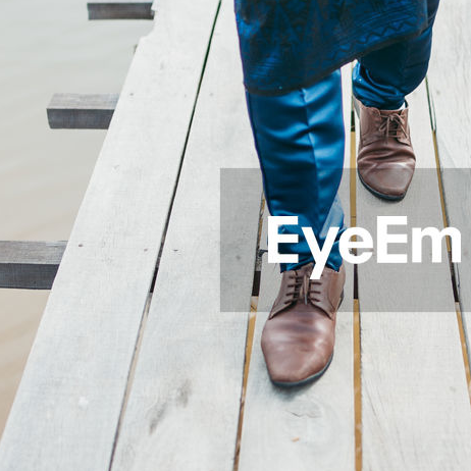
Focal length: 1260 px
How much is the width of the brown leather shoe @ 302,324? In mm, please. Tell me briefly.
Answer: A grasp on the brown leather shoe @ 302,324 requires a jaw opening of about 107 mm.
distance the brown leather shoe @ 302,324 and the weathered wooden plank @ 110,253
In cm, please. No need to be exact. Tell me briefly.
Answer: The brown leather shoe @ 302,324 and the weathered wooden plank @ 110,253 are 43 cm apart.
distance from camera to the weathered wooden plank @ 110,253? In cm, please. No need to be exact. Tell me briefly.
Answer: From the lens, the weathered wooden plank @ 110,253 is about 221 cm away.
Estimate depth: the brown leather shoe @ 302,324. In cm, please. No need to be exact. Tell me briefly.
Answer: The brown leather shoe @ 302,324 appears at a camera distance of 198 cm.
